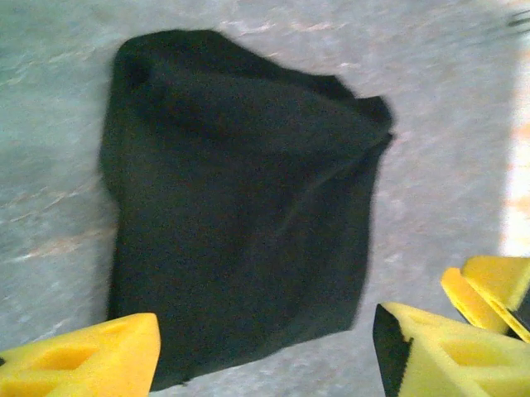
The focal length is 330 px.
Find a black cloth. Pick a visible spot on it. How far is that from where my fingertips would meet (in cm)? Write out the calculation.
Where the fingertips would meet: pixel (265, 319), depth ≈ 9.4 cm
Black cloth: pixel (240, 159), depth ≈ 25.7 cm
Forward = object depth - fingertip depth = 25.7 - 9.4 = 16.3 cm
Right of the fingertips ≈ -1.7 cm
Down from the fingertips ≈ -6.6 cm
Distance = sqrt(forward^2 + right^2 + down^2) = sqrt(16.3^2 + (-1.7)^2 + (-6.6)^2) = 17.7 cm
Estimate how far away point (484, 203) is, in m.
0.575
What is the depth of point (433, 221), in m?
0.472
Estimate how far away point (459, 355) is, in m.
0.071
